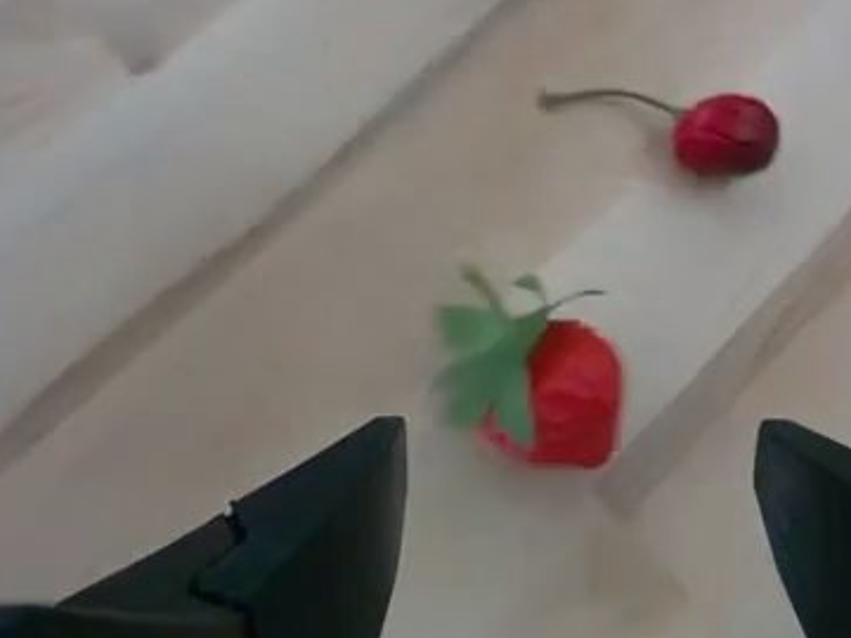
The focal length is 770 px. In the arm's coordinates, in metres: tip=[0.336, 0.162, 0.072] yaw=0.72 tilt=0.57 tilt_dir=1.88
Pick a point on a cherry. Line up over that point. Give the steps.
Cherry: at (722, 133)
Going straight down, the gripper lands at: (511, 453)
Error right in the image ≈ 0.049 m
Error up in the image ≈ 0.071 m
Image right, in the arm's axes = (cos(yaw), sin(yaw)) = (cos(0.72), sin(0.72)) = (0.752, 0.659)
Image up, in the arm's axes = (-sin(yaw), cos(yaw)) = (-0.659, 0.752)
Move = error right × image right + error up × image up = 0.049 × (0.752, 0.659) + 0.071 × (-0.659, 0.752) = (-0.010, 0.086) m
Target = tip + move = (0.336, 0.162) + (-0.010, 0.086) = (0.326, 0.248) m
Length of the move = √((-0.010)² + 0.086²) = 0.087 m
Lined up before the move (within 0.02 m)? 0.087 ≥ 0.02, so no
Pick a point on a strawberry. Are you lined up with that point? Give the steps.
Strawberry: at (544, 386)
Going straight down, the gripper lands at: (511, 453)
Error right in the image ≈ 0.004 m
Error up in the image ≈ 0.012 m
Image right, in the arm's axes = (cos(yaw), sin(yaw)) = (cos(0.72), sin(0.72)) = (0.752, 0.659)
Image up, in the arm's axes = (-sin(yaw), cos(yaw)) = (-0.659, 0.752)
Move = error right × image right + error up × image up = 0.004 × (0.752, 0.659) + 0.012 × (-0.659, 0.752) = (-0.005, 0.012) m
Target = tip + move = (0.336, 0.162) + (-0.005, 0.012) = (0.331, 0.174) m
Length of the move = √((-0.005)² + 0.012²) = 0.013 m
Lined up (within 0.02 m)? 0.013 < 0.02, so yes
